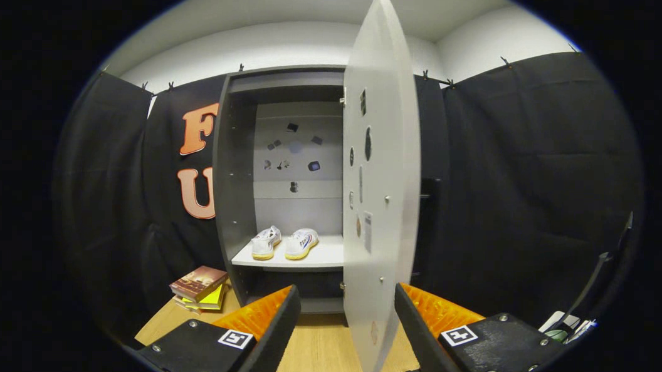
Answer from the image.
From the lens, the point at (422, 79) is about 104.0 cm away.
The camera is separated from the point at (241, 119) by 61.8 cm.
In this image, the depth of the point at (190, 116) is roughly 87.4 cm.
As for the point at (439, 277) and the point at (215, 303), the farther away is the point at (439, 277).
